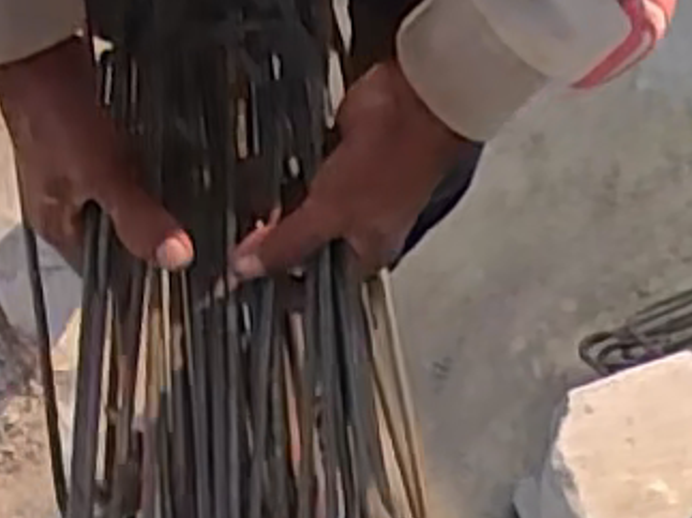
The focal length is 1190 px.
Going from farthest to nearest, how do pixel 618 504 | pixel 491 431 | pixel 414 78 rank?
pixel 491 431
pixel 618 504
pixel 414 78

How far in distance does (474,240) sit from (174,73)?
0.682 meters

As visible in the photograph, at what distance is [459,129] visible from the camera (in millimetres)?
571

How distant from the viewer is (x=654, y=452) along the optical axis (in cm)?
98.1

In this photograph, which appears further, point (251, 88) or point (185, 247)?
point (251, 88)

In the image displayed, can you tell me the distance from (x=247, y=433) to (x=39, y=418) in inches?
24.73

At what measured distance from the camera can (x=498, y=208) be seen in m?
1.305

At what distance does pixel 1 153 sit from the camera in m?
1.345

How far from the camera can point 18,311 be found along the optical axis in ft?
4.197

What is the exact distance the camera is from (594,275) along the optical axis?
1285 mm

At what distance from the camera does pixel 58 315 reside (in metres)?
1.276

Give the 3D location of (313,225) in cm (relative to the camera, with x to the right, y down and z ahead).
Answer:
(-1.6, -1.6, 59.0)

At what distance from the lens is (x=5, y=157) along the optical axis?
1.341 meters

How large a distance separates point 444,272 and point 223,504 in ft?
2.301

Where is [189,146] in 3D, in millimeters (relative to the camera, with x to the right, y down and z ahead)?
(-84, -60, 640)

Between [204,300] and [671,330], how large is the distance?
73.7 centimetres

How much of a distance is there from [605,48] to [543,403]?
2.356ft

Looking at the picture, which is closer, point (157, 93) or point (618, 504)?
point (157, 93)

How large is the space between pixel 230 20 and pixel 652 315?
2.408ft

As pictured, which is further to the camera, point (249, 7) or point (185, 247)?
point (249, 7)

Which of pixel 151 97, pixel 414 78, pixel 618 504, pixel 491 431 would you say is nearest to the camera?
pixel 414 78

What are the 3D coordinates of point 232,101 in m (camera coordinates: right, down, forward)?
(-0.062, -0.086, 0.653)

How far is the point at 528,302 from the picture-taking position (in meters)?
1.282
